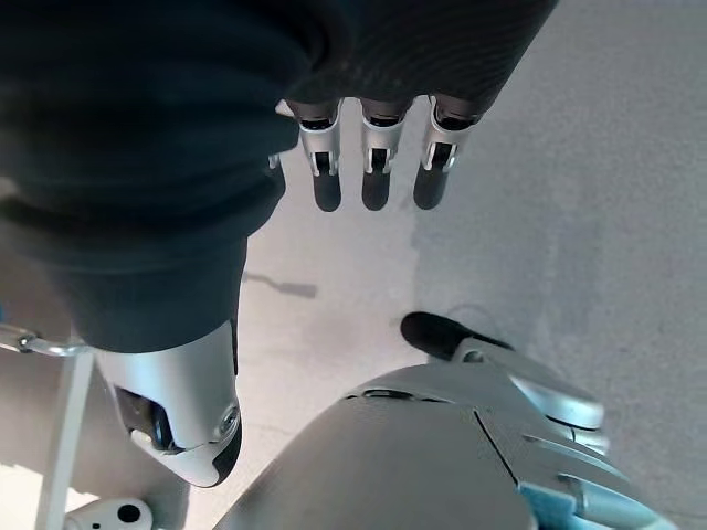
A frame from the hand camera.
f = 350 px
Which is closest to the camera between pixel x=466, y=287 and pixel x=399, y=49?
pixel x=399, y=49
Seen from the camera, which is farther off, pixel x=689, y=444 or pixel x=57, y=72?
pixel x=689, y=444
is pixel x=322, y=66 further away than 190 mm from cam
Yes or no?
no
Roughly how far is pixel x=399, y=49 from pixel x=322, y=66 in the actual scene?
18 mm
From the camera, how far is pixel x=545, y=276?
574 mm
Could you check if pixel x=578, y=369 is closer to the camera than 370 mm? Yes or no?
no
